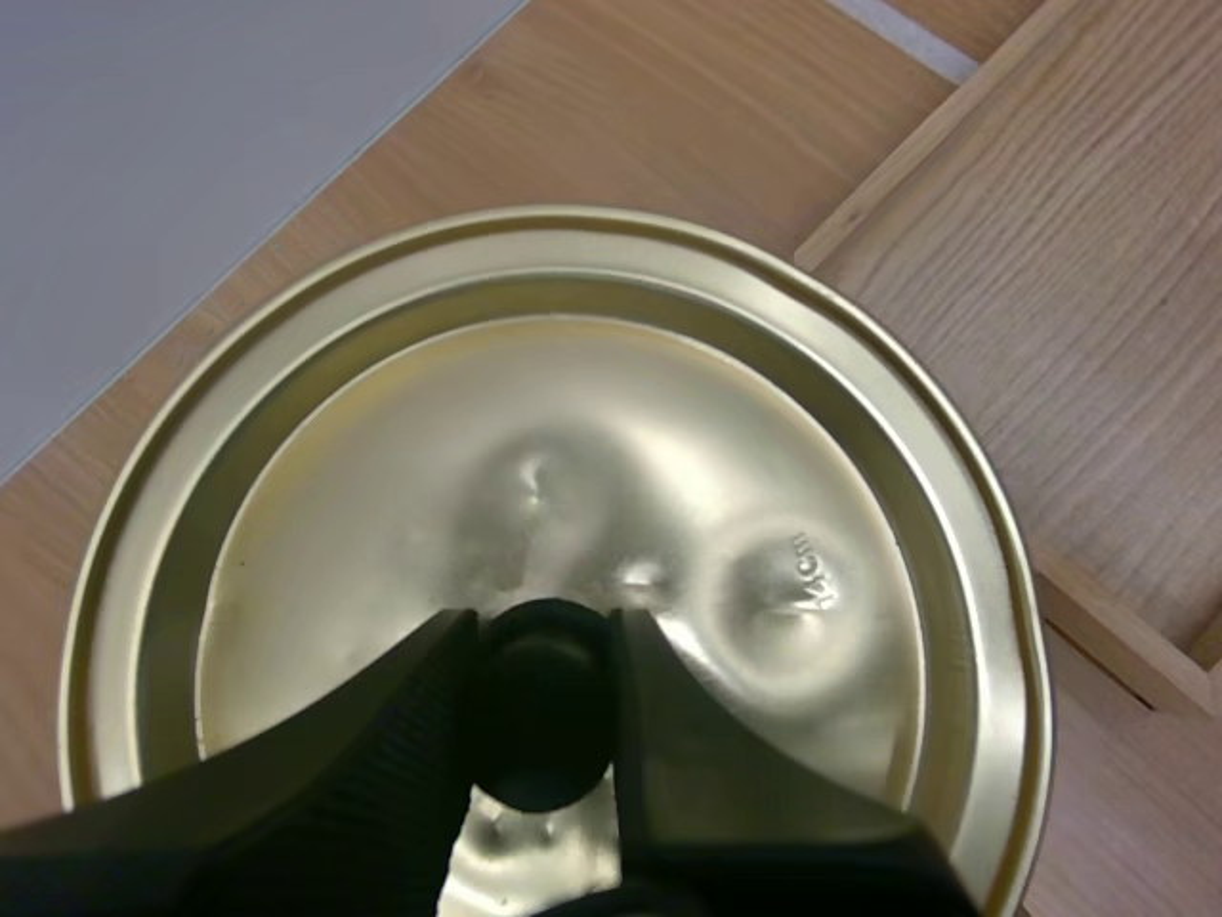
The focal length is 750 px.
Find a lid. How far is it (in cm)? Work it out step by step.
Position in the image: (604, 409)
Opposite edges: (121, 481), (1031, 588)
Size in the image = √((1031 - 121)² + (588 - 481)²) = 916 px
Actual size ≈ 16.5 cm
Distance = focal length · actual size / size in the image = 750 · 16.5 / 916 = 13.5 cm
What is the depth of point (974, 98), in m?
0.23
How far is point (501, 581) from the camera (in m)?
0.14
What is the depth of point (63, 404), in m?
0.25
